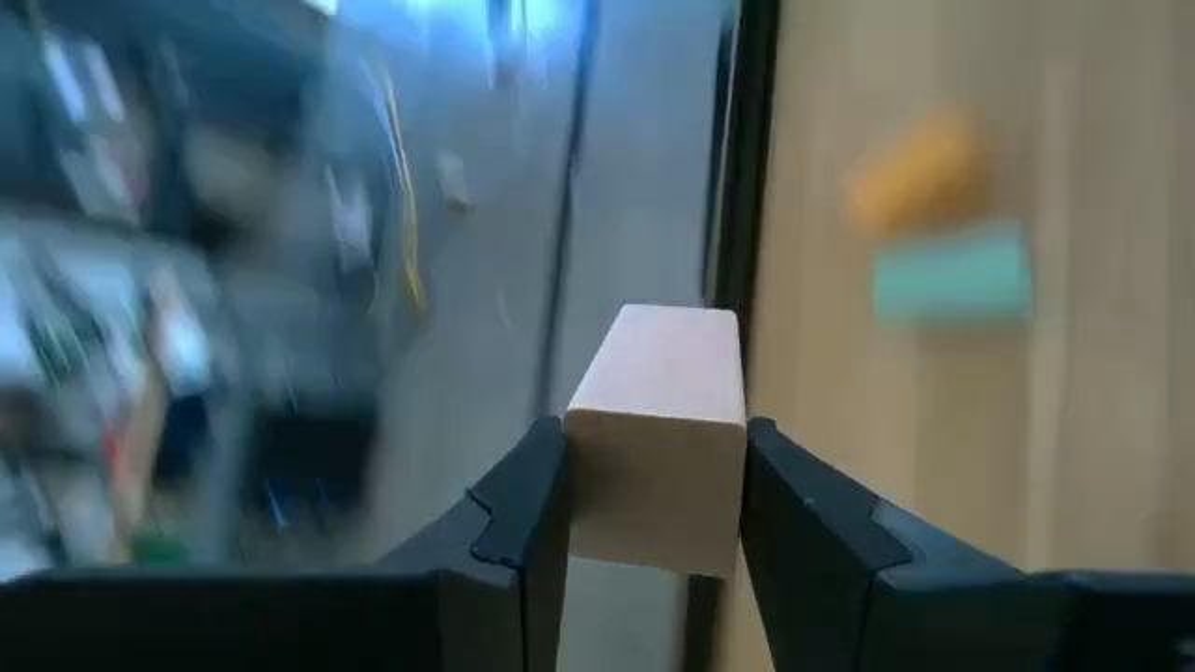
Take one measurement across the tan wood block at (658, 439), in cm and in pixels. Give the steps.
Actual span ≈ 2.7 cm
Endpoints: (567, 434), (746, 445)
Span in pixels = √((746 − 567)² + (445 − 434)²) = 179 px
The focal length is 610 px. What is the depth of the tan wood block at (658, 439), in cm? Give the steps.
Distance from the camera = focal length × actual span / span in pixels = 610 × 2.7 / 179 = 9.2 cm
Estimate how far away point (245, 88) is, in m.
2.080
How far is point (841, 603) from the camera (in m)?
0.064
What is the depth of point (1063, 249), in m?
0.270
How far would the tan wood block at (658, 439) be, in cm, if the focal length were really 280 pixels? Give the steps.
Distance from the camera = focal length × actual span / span in pixels = 280 × 2.7 / 179 = 4.2 cm
